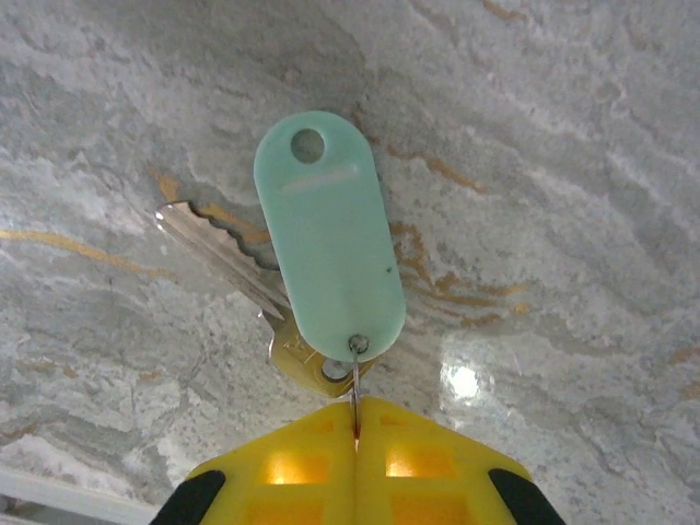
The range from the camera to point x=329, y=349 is 9 centimetres.
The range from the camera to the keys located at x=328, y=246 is 8 centimetres.
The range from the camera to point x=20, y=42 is 8 centimetres.
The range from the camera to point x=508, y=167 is 8 centimetres.
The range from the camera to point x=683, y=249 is 8 centimetres.
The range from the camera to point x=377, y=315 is 9 centimetres.
